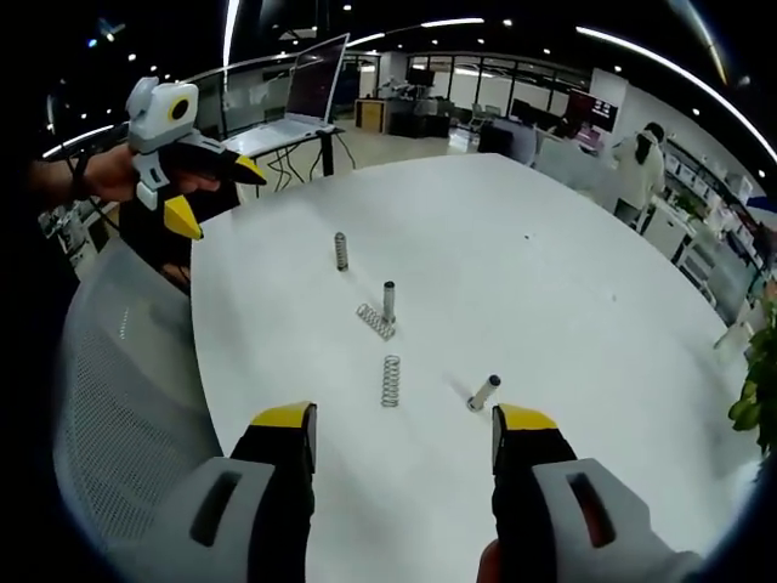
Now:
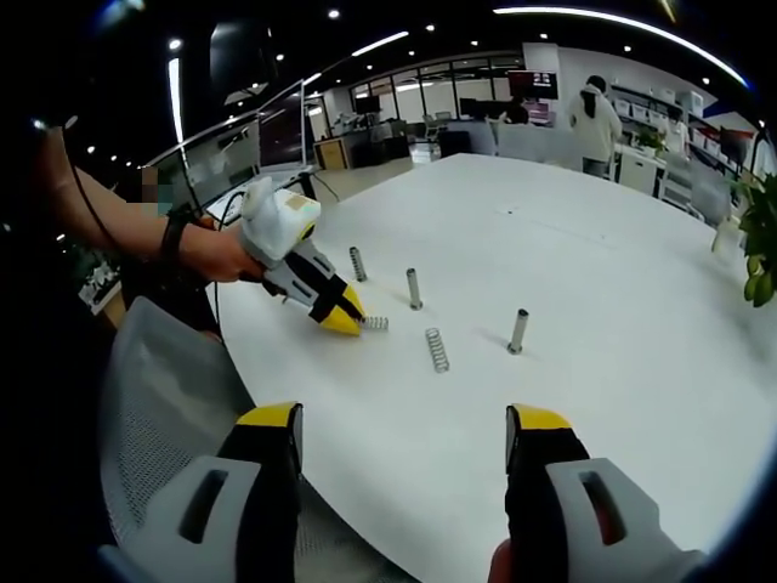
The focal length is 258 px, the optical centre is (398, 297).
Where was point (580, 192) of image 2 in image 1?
[606, 238]
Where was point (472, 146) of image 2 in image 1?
[512, 149]
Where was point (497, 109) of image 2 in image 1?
[547, 121]
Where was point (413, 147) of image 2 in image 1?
[453, 131]
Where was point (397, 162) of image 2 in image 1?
[433, 140]
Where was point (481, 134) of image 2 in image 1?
[524, 140]
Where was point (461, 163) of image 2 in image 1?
[494, 165]
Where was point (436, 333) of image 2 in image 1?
[397, 361]
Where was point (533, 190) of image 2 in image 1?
[558, 219]
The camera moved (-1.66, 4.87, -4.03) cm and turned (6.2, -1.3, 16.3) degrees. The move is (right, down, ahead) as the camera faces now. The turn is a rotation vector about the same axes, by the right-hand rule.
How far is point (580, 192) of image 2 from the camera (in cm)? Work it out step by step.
Match in image 1: (606, 238)
Lens distortion: too large to triangulate
Depth: about 58.4 cm
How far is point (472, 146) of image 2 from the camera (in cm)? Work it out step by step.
Match in image 1: (512, 149)
Lens distortion: too large to triangulate
Depth: about 397.8 cm
